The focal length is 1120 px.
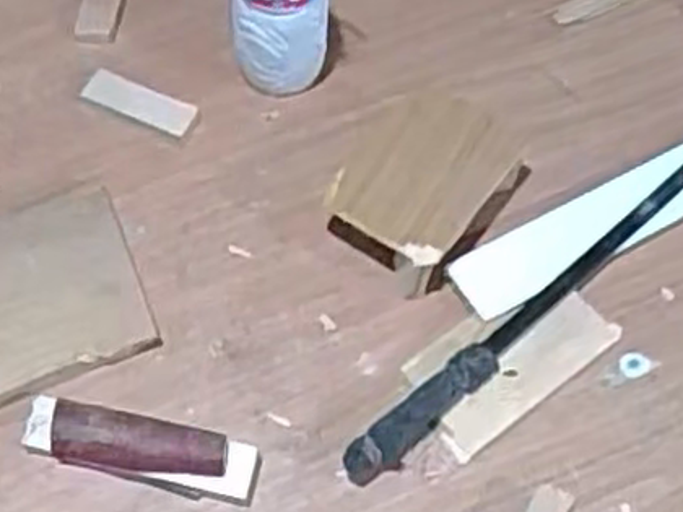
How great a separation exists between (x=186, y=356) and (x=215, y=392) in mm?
29

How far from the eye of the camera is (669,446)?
25.80 inches

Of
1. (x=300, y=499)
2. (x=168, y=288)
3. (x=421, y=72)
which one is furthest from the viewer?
(x=421, y=72)

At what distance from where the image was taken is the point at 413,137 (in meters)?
0.701

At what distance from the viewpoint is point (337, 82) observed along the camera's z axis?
78.0cm

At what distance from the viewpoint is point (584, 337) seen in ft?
2.237

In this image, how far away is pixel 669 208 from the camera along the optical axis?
2.386ft

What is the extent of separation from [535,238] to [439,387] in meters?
0.127

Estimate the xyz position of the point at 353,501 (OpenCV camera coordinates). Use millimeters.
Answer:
(6, 137, 628)

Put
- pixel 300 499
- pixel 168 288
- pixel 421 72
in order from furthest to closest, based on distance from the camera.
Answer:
pixel 421 72, pixel 168 288, pixel 300 499

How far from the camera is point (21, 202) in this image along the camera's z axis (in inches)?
27.53

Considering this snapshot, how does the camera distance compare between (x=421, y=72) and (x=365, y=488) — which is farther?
(x=421, y=72)

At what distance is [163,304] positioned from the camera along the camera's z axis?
2.243 ft

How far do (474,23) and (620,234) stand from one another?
0.193 m

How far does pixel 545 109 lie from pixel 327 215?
0.580 ft

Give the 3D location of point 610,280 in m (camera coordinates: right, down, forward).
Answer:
(0.163, 0.015, 0.703)

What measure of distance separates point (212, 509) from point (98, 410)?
8.4 cm

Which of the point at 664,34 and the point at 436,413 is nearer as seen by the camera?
the point at 436,413

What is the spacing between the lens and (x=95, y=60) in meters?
0.773

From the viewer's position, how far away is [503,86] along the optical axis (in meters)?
0.781

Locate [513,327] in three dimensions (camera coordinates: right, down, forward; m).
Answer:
(0.100, 0.042, 0.672)

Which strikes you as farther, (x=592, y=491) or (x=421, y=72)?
(x=421, y=72)

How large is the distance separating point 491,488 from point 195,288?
8.38 inches
